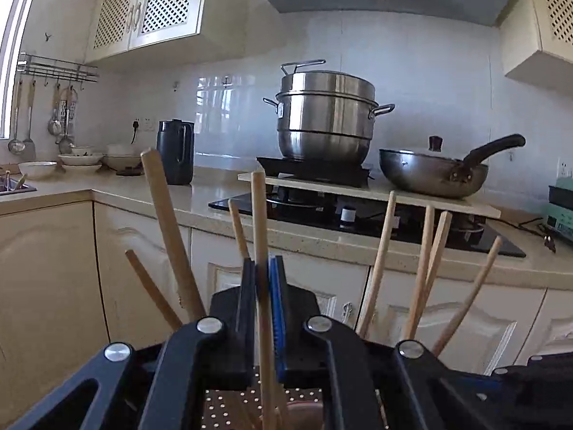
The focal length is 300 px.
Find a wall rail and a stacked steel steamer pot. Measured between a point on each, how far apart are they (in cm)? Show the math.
Wall rail: pixel (56, 67), depth ≈ 107.3 cm
Stacked steel steamer pot: pixel (326, 112), depth ≈ 70.8 cm
Difference in the image plane ≈ 119.4 cm
Depth difference = 107.3 − 70.8 = 36.5 cm
Distance = √(difference in the image plane² + depth difference²) = √(119.4² + 36.5²) = 124.9 cm
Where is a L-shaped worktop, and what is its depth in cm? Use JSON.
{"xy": [141, 201], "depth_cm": 73.6}
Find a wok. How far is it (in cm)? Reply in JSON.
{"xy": [434, 170], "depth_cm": 58.0}
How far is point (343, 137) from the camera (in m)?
0.72
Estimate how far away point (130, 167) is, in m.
1.23
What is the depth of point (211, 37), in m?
0.98
